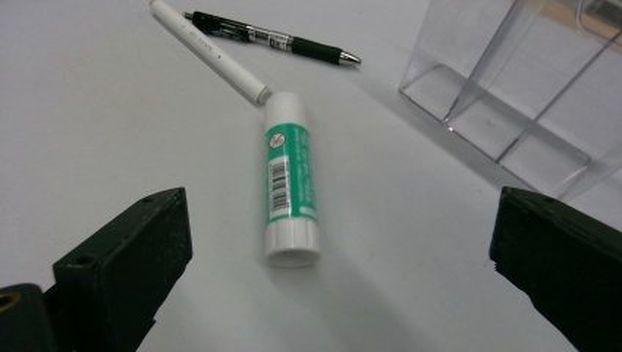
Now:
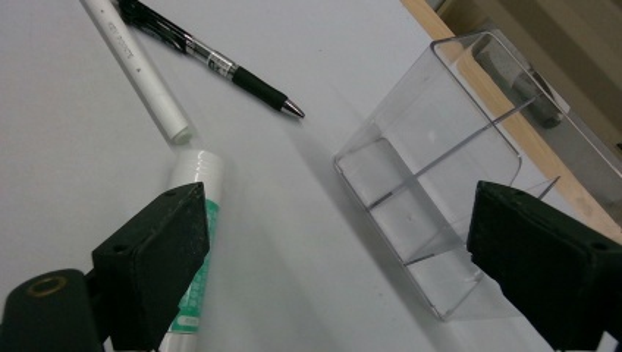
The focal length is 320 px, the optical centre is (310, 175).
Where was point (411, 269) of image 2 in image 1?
[504, 165]
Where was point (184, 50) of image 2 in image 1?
[248, 39]
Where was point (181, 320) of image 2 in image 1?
[302, 210]
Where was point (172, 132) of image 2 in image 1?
[255, 94]
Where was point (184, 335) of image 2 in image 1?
[308, 221]
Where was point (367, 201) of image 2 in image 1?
[441, 116]
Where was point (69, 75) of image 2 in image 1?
[171, 76]
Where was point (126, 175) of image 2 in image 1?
[229, 133]
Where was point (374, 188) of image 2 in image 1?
[444, 100]
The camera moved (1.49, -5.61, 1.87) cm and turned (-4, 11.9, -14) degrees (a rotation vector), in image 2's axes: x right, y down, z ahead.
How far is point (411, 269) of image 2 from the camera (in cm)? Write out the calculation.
In image 1: (504, 165)
Lens distortion: small
Corrected for the turn = (504, 165) rotated by (4, -11.9, 14) degrees = (422, 180)
Disparity in y = 180 - 269 = -89 px
Pixels from centre = 180 - 175 = 5 px
Depth = (focal length * move down - pixels from centre * move ahead) / disparity = (320 * (-5.61) - 5 * 1.87) / (-89) = (-1795.2 - 9.35) / (-89) = -1804.55 / (-89) = 20.3 cm
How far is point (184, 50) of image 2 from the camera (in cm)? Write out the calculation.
In image 1: (248, 39)
Lens distortion: small
Corrected for the turn = (248, 39) rotated by (4, -11.9, 14) degrees = (214, -17)
Disparity in y = -17 - 50 = -67 px
Pixels from centre = -17 - 175 = -192 px
Depth = (focal length * move down - pixels from centre * move ahead) / disparity = (320 * (-5.61) - (-192) * 1.87) / (-67) = (-1795.2 - (-359.04)) / (-67) = -1436.16 / (-67) = 21.4 cm
